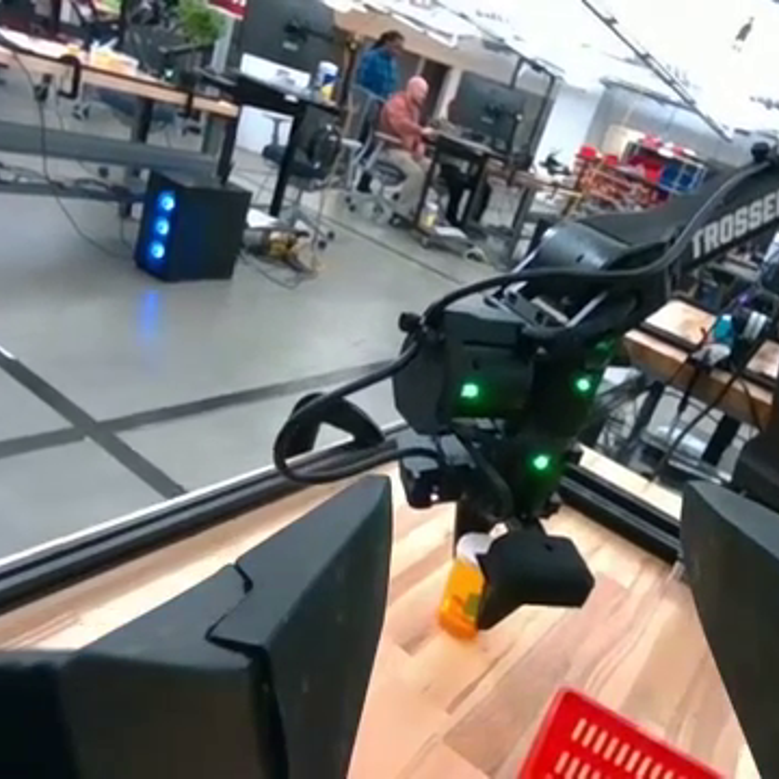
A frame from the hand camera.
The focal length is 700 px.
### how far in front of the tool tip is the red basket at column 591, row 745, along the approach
The red basket at column 591, row 745 is 22.4cm ahead.

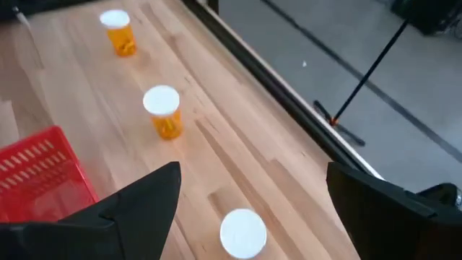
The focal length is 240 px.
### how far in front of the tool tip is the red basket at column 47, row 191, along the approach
The red basket at column 47, row 191 is 14.8cm ahead.

